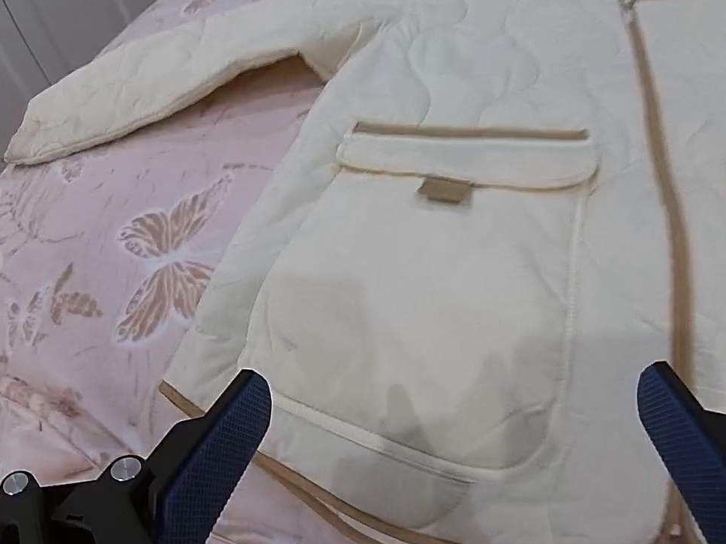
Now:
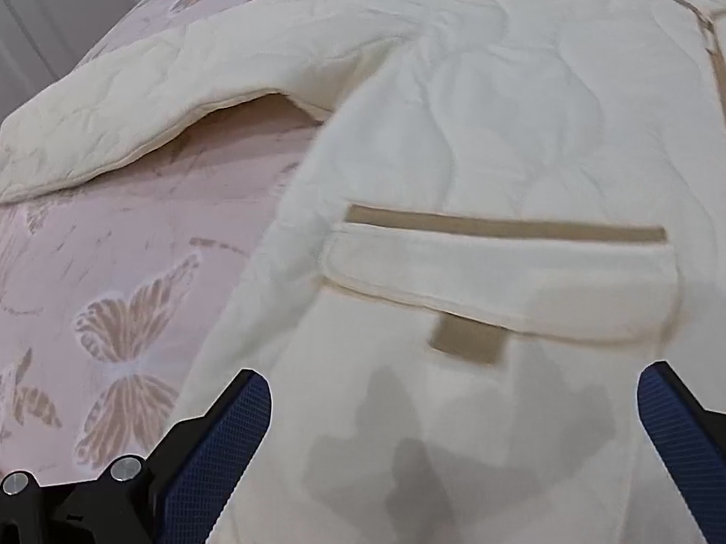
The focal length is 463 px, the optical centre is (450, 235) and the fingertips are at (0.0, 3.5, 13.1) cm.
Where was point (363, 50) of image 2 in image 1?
[360, 26]
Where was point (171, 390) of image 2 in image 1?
[209, 267]
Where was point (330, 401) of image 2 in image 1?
[346, 237]
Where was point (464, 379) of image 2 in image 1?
[443, 216]
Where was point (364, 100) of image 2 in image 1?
[361, 60]
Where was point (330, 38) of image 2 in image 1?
[334, 18]
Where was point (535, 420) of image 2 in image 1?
[496, 237]
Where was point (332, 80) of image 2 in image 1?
[336, 48]
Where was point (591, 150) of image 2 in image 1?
[530, 86]
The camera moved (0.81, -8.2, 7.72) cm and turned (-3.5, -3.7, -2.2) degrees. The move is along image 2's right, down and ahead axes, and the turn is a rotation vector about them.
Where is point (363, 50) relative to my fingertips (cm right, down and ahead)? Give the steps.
Same point in image 1: (360, 26)
Lens distortion: too large to triangulate
Estimated depth: about 27.4 cm
Right of the camera: about -5.5 cm
Down from the camera: about -11.7 cm
Offset = (right, down, depth) - fingertips = (-5.5, -11.7, 27.4) - (0.0, 3.5, 13.1) = (-5.5, -15.2, 14.3) cm
If I closed now, would that point be between the fingertips? no
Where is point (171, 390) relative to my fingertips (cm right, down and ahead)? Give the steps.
Same point in image 1: (209, 267)
Lens distortion: too large to triangulate
Estimated depth: about 19.8 cm
Right of the camera: about -14.4 cm
Down from the camera: about 8.0 cm
Offset = (right, down, depth) - fingertips = (-14.4, 8.0, 19.8) - (0.0, 3.5, 13.1) = (-14.4, 4.5, 6.7) cm
If I closed now, would that point be between the fingertips? no
